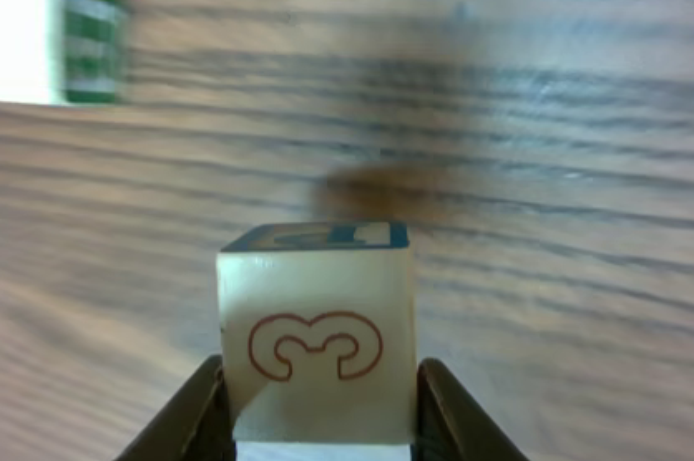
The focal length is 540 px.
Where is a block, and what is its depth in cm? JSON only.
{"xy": [314, 277], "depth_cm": 8.2}
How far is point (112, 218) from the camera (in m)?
0.151
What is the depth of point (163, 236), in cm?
14.9
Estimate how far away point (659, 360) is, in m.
0.128
